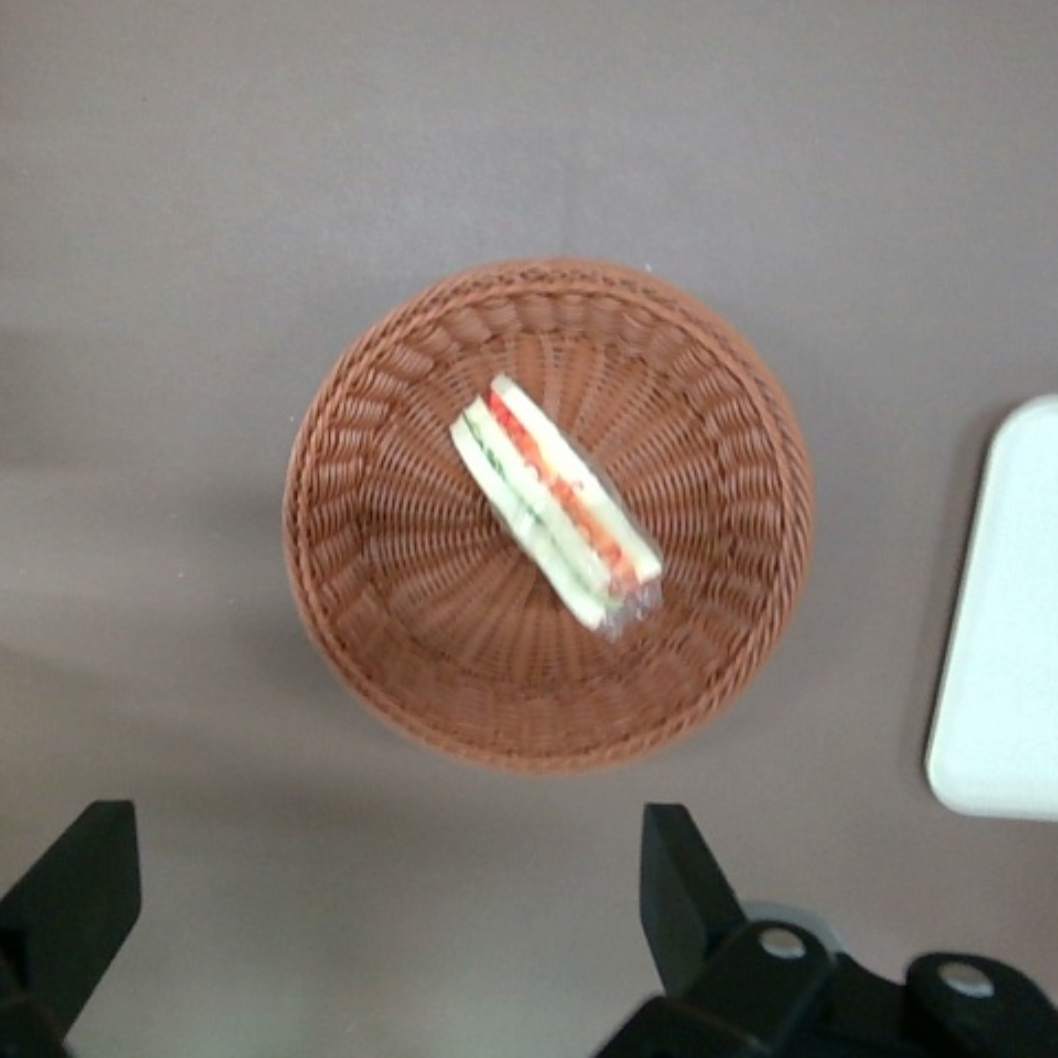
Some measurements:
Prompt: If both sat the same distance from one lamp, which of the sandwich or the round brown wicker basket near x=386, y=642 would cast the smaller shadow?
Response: The sandwich.

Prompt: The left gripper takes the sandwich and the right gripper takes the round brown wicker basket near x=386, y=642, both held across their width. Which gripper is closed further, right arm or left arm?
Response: Left arm.

